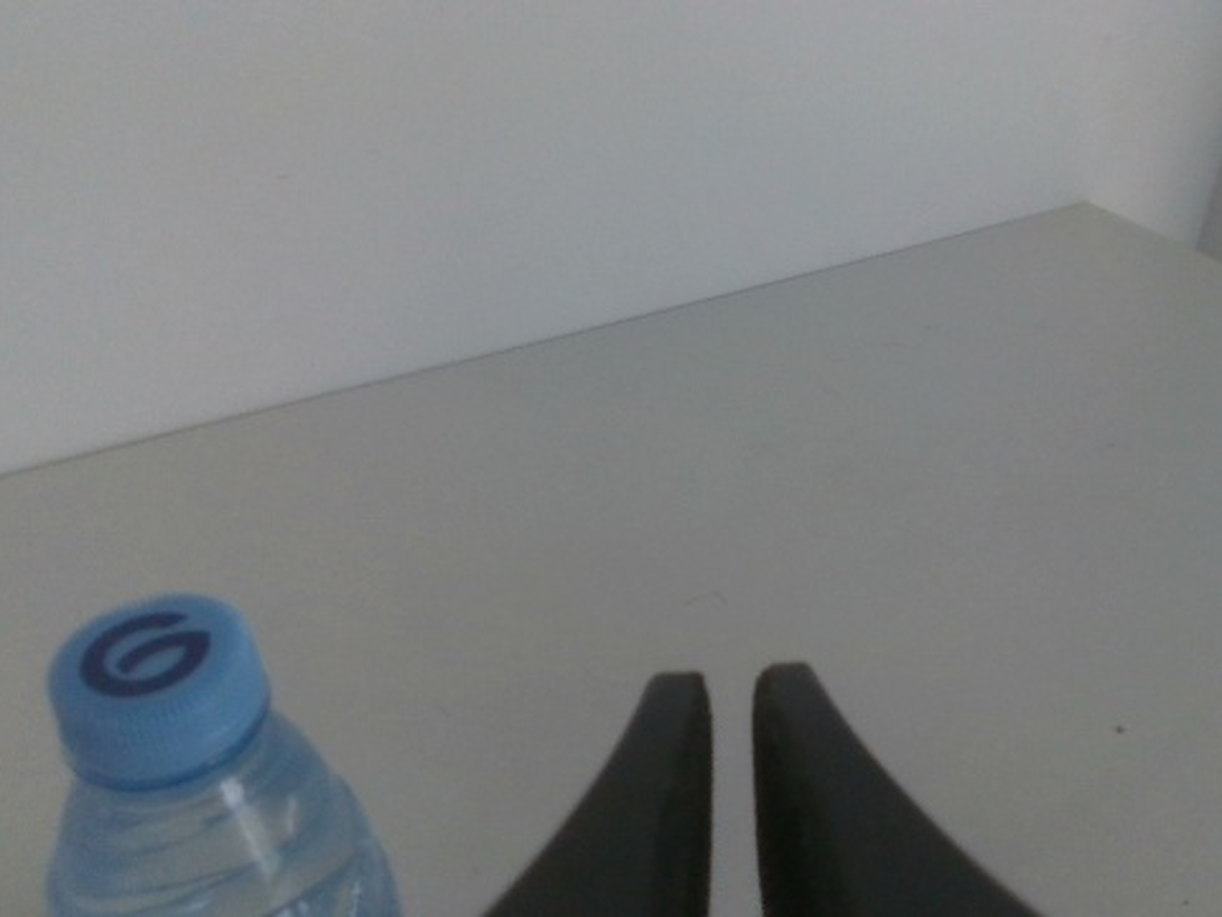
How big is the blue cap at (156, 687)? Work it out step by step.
Physical size ≈ 3.0 cm
Edges: (133, 604), (183, 778)
Size in pixels = √((183 - 133)² + (778 - 604)²) = 181 px
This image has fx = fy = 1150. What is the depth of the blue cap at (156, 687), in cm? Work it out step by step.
Depth = focal length · physical size / size in pixels = 1150 · 3.0 / 181 = 19.1 cm
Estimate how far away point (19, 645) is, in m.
0.403
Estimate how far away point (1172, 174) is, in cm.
87.1
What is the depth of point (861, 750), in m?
0.096
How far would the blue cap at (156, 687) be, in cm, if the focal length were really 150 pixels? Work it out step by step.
Depth = focal length · physical size / size in pixels = 150 · 3.0 / 181 = 2.5 cm
